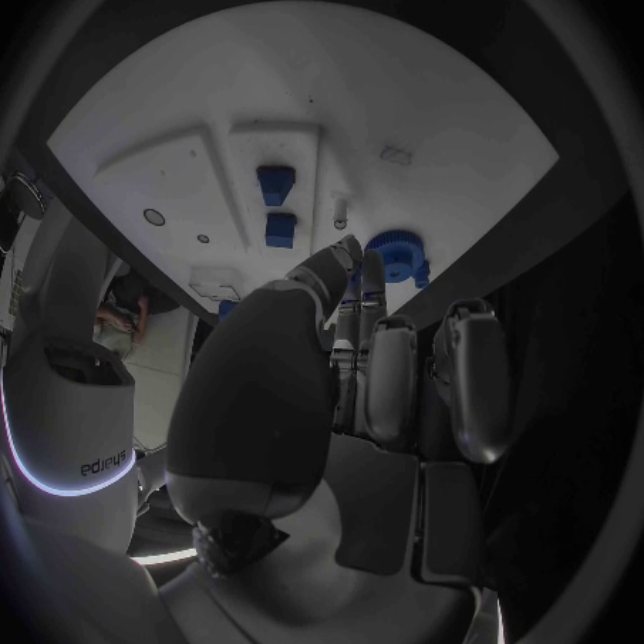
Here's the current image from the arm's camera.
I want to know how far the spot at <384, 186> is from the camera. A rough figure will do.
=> 12 cm
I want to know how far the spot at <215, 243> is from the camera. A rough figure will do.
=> 17 cm
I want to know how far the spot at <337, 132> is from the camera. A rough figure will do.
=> 9 cm
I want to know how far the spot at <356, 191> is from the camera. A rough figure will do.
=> 13 cm
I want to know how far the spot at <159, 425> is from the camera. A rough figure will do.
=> 147 cm
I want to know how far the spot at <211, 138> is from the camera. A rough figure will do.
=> 9 cm
